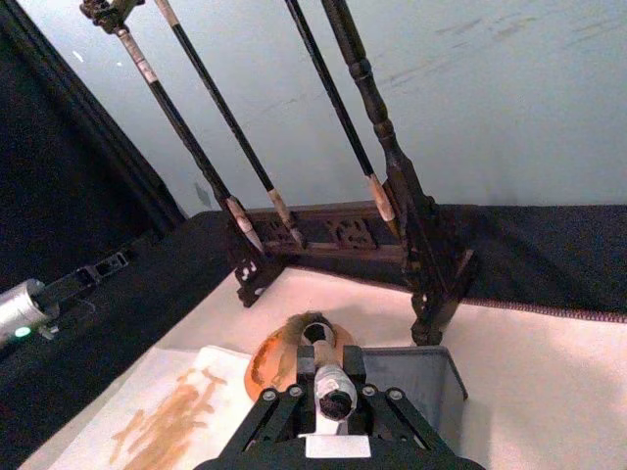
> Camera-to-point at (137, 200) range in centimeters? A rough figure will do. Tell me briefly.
It's about 108 centimeters away.
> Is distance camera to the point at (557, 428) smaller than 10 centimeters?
no
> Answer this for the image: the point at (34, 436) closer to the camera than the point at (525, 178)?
no
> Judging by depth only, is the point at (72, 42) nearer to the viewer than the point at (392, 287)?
no
